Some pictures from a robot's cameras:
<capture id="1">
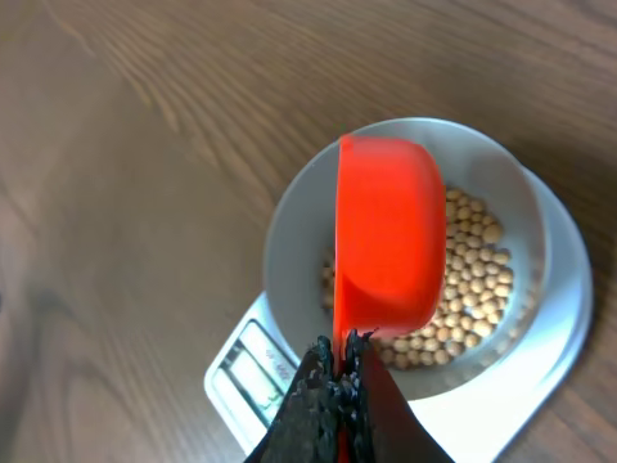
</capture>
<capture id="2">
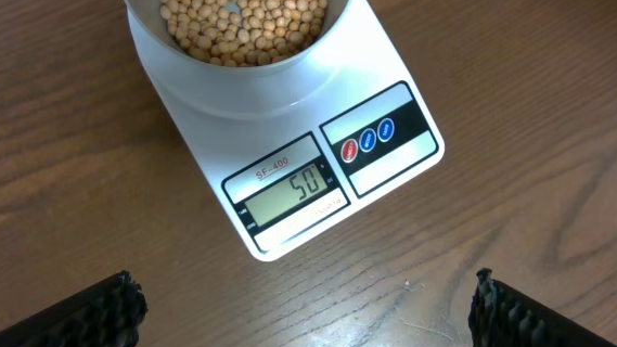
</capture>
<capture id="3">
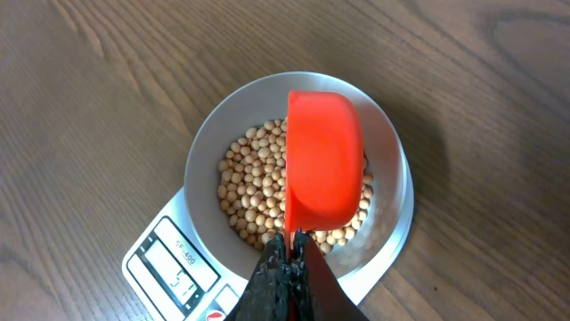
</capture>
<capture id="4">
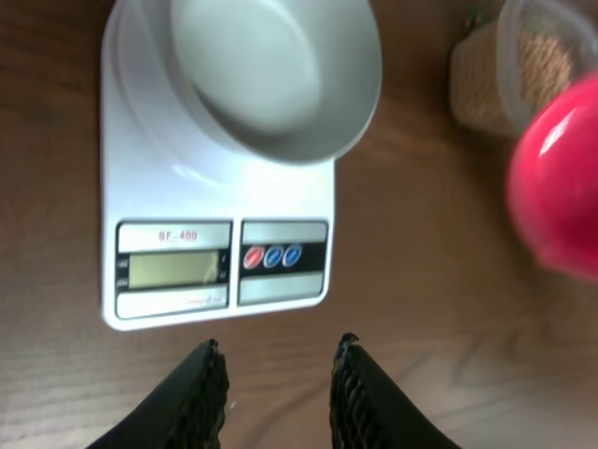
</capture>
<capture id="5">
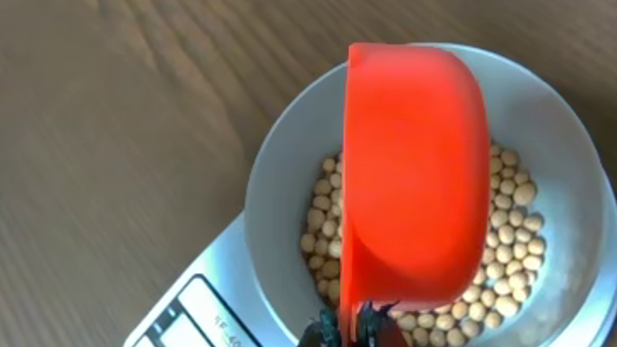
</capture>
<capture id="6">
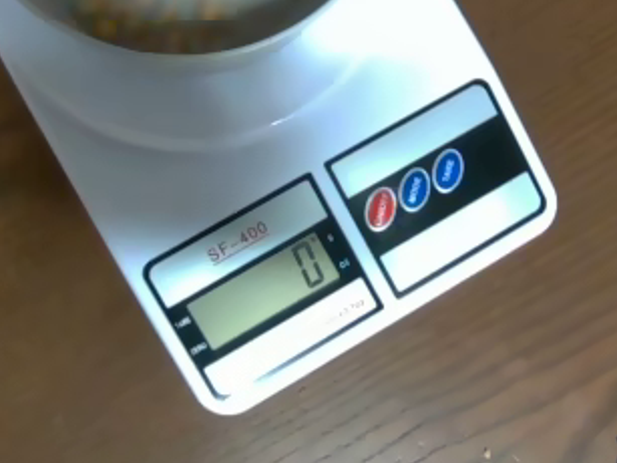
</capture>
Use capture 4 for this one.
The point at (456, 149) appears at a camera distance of forty centimetres.
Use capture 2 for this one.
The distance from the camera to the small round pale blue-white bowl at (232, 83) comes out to twenty centimetres.
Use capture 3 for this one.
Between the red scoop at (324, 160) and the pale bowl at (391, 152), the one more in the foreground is the red scoop.
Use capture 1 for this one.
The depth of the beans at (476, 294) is eighteen centimetres.
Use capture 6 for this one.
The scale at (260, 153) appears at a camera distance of twenty-three centimetres.
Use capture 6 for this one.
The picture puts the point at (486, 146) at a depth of twenty-four centimetres.
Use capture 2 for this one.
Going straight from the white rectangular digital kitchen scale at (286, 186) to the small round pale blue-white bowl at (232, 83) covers seven centimetres.
